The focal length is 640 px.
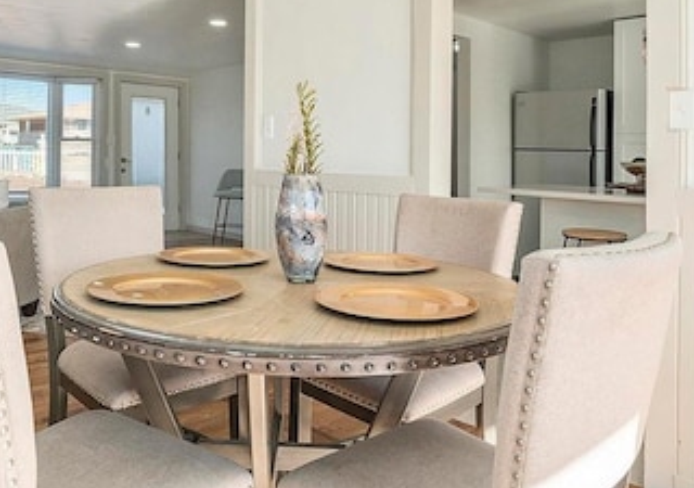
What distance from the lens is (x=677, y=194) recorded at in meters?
2.08

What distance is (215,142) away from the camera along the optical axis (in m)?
8.29

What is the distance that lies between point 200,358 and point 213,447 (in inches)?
33.8

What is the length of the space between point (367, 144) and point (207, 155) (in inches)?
228

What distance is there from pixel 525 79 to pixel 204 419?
14.9ft

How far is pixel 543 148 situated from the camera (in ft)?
18.4

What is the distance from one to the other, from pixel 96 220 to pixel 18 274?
1842mm

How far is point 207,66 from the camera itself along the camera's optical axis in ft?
25.4

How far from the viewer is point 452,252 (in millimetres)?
2168

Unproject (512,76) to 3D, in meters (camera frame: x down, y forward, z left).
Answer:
(-1.50, 5.71, -1.46)

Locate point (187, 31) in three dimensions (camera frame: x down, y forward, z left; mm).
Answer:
(-1923, 5555, 1441)

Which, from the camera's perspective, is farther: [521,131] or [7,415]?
[521,131]

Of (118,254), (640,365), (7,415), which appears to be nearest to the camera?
(7,415)

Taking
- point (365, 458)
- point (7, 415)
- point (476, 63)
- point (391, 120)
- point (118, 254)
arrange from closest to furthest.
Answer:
point (7, 415) < point (365, 458) < point (118, 254) < point (391, 120) < point (476, 63)

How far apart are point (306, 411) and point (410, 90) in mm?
1444

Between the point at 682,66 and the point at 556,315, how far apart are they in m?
1.53

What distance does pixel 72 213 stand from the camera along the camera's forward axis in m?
2.02

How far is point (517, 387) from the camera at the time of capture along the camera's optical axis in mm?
930

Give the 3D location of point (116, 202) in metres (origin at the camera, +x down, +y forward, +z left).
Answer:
(-0.15, 2.16, 0.80)

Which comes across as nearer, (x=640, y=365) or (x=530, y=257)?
(x=530, y=257)

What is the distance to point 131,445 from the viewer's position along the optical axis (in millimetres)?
1264

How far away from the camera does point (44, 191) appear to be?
1.95 m
